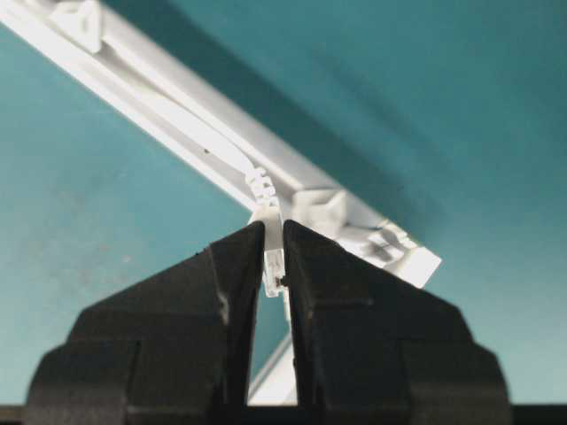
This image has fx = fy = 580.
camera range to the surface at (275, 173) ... 0.24 m
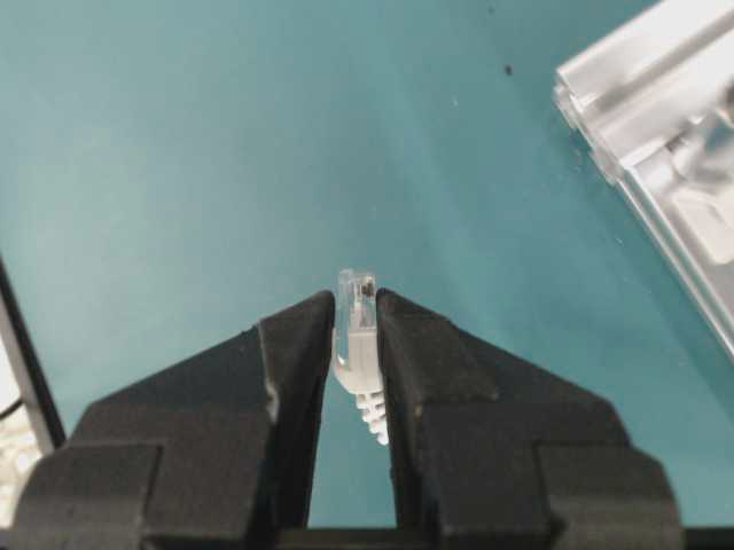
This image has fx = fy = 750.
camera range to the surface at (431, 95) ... 0.22 m
